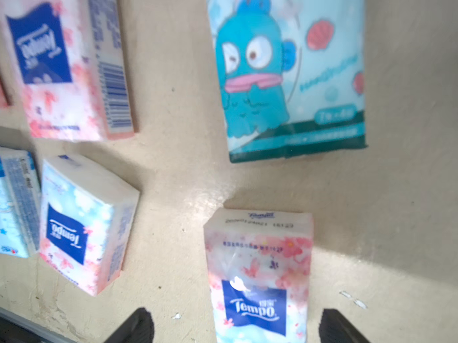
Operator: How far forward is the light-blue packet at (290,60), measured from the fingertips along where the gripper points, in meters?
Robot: 0.028 meters.
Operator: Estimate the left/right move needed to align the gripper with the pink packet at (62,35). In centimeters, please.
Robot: Left 7.8 centimeters.
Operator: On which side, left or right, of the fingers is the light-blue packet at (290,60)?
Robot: Right.
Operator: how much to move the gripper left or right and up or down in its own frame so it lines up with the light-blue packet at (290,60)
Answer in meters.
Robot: Right 0.018 meters, then up 0.093 meters.
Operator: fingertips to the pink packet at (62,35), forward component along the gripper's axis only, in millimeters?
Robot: 54 millimeters.
